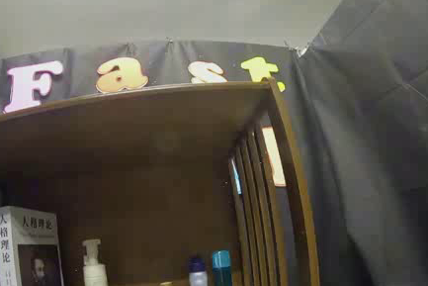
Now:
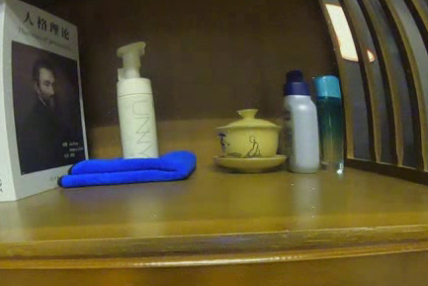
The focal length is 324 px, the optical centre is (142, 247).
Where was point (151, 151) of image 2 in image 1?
out of view
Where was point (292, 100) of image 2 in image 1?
[192, 276]
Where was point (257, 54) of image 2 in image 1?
[180, 230]
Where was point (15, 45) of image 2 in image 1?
[19, 246]
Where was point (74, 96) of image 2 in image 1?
[56, 272]
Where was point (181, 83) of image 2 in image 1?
[127, 257]
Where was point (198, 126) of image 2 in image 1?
out of view
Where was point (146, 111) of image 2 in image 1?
out of view
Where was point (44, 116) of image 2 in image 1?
out of view
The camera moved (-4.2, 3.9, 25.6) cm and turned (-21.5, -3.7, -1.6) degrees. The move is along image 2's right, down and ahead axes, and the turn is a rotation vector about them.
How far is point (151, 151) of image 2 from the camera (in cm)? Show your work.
Same point in image 1: out of view, so can't triangulate
Estimated depth ≈ 37.1 cm
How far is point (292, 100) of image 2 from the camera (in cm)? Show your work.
Same point in image 1: (192, 276)
Lens distortion: too large to triangulate
Estimated depth ≈ 30.3 cm
